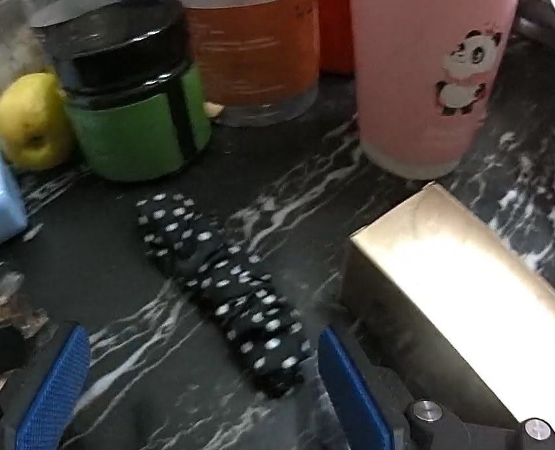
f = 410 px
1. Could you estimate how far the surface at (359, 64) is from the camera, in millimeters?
179 millimeters
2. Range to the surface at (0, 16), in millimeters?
197 millimeters
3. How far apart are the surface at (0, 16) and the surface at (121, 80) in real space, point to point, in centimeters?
14.4 centimeters
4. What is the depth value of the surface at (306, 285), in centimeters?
16.2 centimeters
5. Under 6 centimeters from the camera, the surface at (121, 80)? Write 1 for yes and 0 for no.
0
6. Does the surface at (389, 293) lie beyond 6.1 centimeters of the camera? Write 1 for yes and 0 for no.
1
